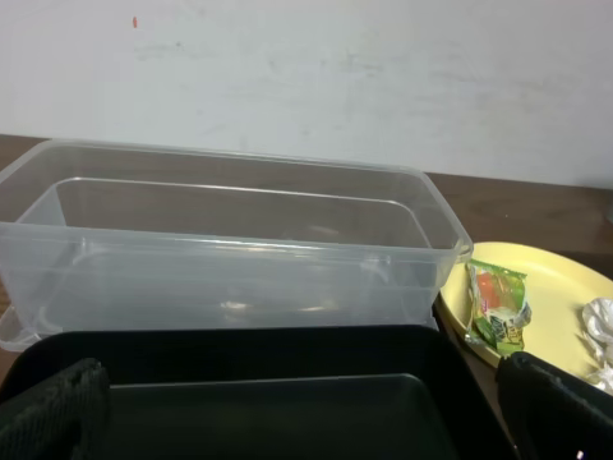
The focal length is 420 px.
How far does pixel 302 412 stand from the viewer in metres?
0.266

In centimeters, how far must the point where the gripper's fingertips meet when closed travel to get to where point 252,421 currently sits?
18.6

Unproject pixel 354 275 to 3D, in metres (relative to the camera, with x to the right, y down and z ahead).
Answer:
(0.031, 0.030, 0.274)

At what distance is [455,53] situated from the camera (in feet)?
1.740

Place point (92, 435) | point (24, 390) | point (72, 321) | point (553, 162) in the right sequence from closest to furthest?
1. point (92, 435)
2. point (24, 390)
3. point (72, 321)
4. point (553, 162)

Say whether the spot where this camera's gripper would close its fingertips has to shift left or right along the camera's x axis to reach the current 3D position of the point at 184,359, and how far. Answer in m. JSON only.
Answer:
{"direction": "left", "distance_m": 0.077}

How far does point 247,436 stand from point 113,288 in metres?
0.128

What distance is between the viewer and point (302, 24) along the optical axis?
20.06 inches

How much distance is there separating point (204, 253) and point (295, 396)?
113 millimetres

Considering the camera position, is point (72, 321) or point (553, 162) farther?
point (553, 162)

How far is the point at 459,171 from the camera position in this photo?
61.9 centimetres

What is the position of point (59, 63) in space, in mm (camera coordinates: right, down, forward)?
(-320, -216, 528)

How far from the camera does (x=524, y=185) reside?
2.021 feet

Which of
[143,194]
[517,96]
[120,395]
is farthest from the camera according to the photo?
[517,96]

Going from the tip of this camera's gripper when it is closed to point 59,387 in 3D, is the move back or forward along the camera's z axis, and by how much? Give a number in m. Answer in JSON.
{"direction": "back", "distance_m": 0.019}

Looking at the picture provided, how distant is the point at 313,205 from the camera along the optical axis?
0.386m

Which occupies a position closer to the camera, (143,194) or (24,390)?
(24,390)

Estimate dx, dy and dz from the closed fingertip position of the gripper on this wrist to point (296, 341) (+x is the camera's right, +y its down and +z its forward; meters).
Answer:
(-0.004, 0.041, 0.183)

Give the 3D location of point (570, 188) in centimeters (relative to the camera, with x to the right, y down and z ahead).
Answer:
(40.0, -6.3, 62.9)

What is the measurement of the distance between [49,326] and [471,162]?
0.560m

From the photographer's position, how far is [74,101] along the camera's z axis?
0.554 m

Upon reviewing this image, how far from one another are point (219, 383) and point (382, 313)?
12.6 centimetres

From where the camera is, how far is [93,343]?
255 millimetres

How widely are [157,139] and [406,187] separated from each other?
15.12 inches

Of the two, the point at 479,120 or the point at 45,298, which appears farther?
the point at 479,120

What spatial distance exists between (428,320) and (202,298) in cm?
17.8

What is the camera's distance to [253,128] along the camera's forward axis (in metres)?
0.578
